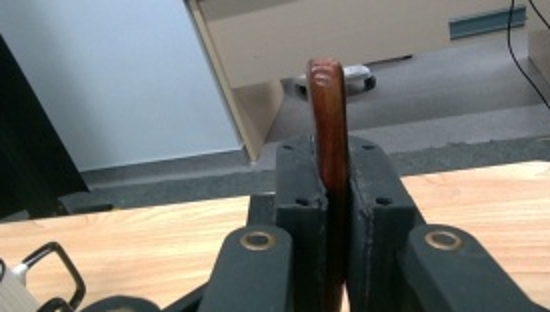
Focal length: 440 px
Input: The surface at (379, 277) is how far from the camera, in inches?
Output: 3.1 in
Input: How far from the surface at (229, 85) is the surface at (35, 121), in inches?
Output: 26.7 in
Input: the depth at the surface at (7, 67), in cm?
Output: 142.0 cm
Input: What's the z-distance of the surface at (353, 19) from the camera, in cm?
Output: 132.5 cm
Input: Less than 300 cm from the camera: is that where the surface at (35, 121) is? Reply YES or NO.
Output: YES
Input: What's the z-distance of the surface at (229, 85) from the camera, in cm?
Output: 156.2 cm
